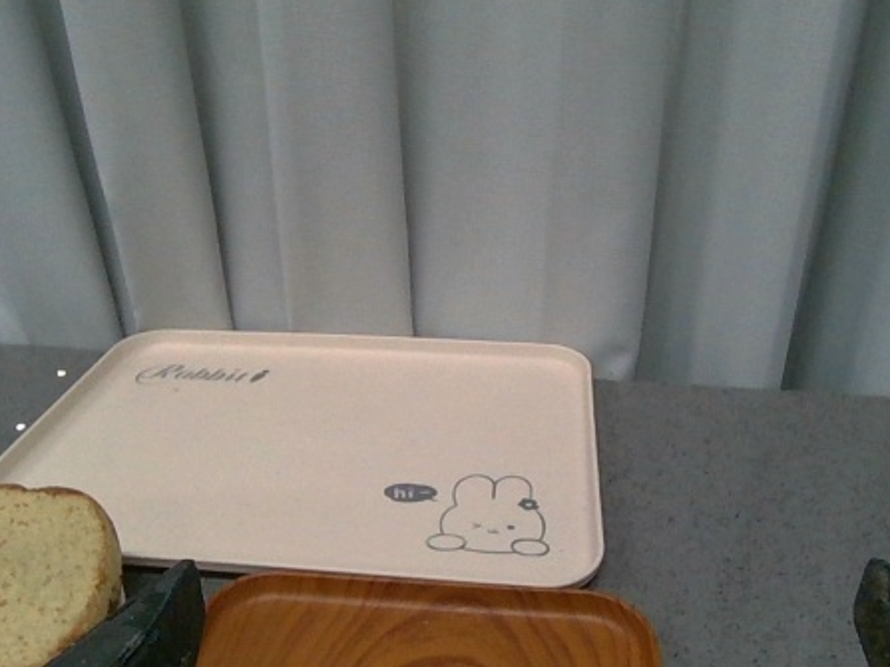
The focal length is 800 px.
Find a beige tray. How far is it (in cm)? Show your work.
Location: (233, 450)
Edges: (16, 441), (595, 468)
Apparent size = sqrt((595 - 16)**2 + (468 - 441)**2) = 580 px
Physical size ~ 38.4 cm
Distance from the camera = focal length * physical size / apparent size = 800 * 38.4 / 580 = 53.0 cm
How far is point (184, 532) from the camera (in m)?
0.463
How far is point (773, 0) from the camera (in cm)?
47.9
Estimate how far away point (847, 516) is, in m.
0.473
